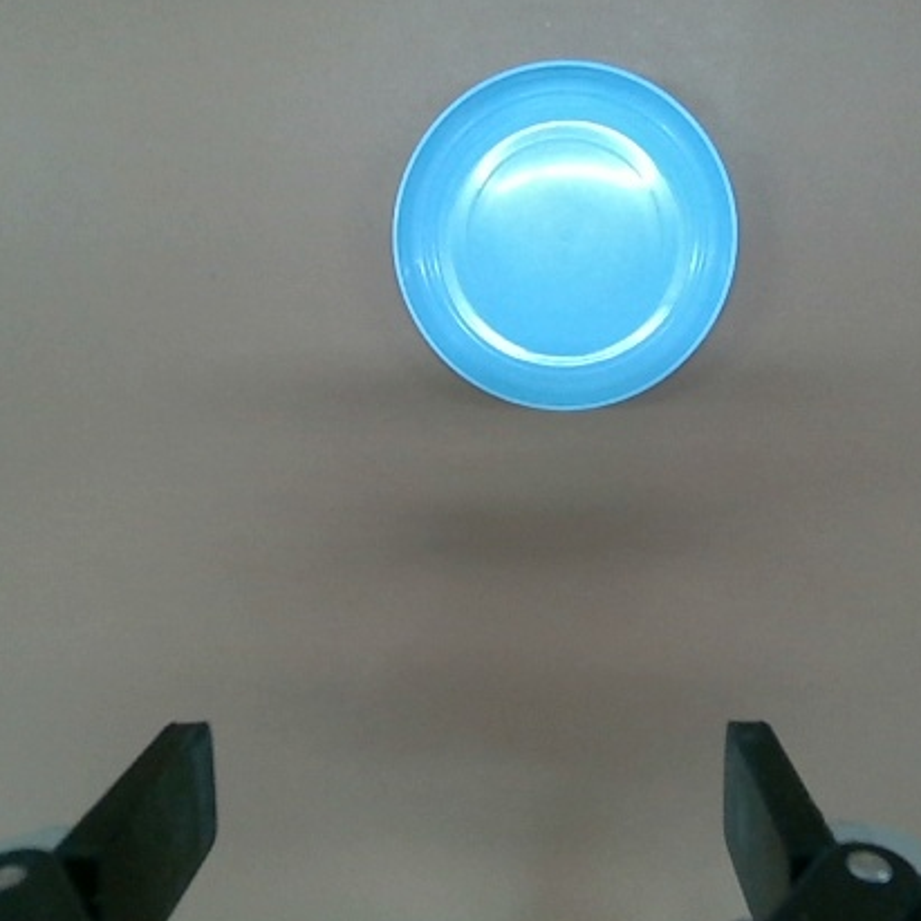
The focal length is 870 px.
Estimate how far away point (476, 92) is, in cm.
48.4
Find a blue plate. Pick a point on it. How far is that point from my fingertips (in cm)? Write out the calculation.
Where the fingertips would meet: at (472, 741), depth ~ 16.4 cm
Blue plate: at (568, 222), depth ~ 51.5 cm
Ahead = object depth - fingertip depth = 51.5 - 16.4 = 35.1 cm
Right of the fingertips ~ 3.5 cm
Down from the fingertips ~ -17.5 cm
Straight-line distance = sqrt(ahead**2 + right**2 + down**2) = sqrt(35.1**2 + 3.5**2 + (-17.5)**2) = 39.4 cm
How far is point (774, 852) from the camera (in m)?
0.12
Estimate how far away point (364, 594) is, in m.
0.57
